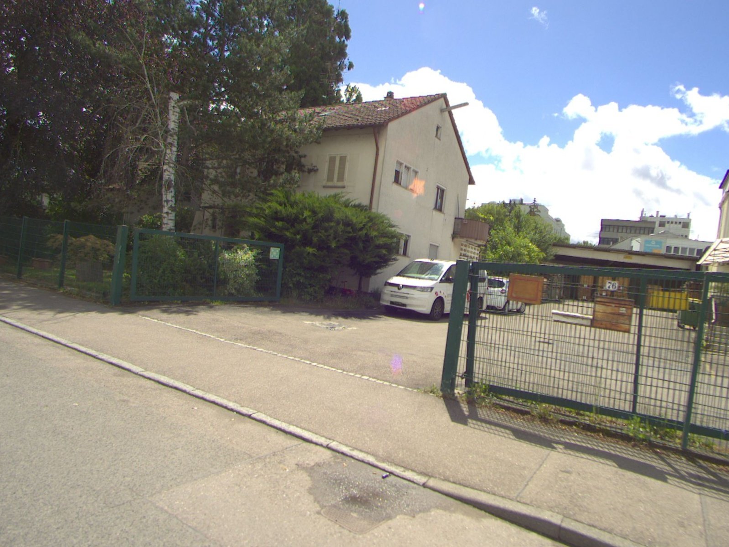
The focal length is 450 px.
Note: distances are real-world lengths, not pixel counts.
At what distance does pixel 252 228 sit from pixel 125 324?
5.96 metres

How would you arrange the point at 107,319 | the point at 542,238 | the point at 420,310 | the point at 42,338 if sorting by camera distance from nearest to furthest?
1. the point at 42,338
2. the point at 107,319
3. the point at 420,310
4. the point at 542,238

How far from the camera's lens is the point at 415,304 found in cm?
1352

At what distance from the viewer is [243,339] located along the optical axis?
323 inches

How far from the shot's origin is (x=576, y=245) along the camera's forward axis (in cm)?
4033

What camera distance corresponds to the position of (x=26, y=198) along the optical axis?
59.8 feet

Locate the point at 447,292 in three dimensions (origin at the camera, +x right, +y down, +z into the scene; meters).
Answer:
(2.67, 0.60, 14.27)

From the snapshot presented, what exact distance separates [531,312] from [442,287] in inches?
351

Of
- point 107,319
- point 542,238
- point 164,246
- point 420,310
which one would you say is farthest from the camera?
point 542,238

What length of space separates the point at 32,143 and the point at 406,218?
13.6 m

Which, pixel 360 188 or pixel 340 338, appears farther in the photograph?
pixel 360 188

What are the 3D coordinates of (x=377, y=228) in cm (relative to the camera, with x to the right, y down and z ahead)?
(43, -140, 1448)

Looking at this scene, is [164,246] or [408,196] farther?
[408,196]

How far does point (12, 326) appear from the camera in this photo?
775cm

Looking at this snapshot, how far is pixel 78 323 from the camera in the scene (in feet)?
27.2

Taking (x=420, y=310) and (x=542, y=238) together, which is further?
(x=542, y=238)

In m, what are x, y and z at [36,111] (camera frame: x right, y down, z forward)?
(-9.91, -4.72, 14.33)

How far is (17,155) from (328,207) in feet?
35.9

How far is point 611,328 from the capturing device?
4.54 meters

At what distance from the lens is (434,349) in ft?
28.9

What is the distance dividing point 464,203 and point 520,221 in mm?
17304

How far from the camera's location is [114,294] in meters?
10.3

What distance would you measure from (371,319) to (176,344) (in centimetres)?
627
